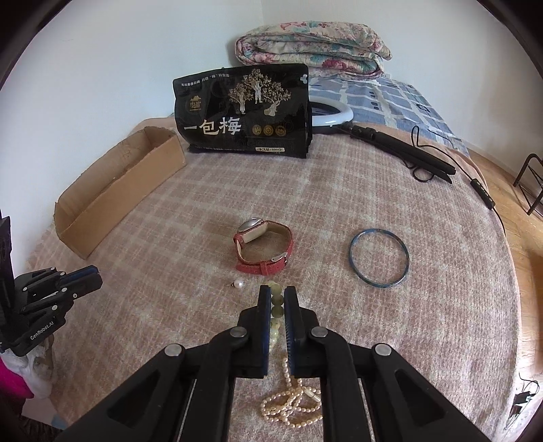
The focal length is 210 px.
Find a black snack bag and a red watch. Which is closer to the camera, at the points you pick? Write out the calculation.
Black snack bag: at (247, 109), depth ≈ 28.0 cm
Red watch: at (253, 227), depth ≈ 21.4 cm
Comparison: 21.4 < 28.0
Answer: red watch
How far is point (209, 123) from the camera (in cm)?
30.4
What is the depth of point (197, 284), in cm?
19.9
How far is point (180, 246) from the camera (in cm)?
22.9
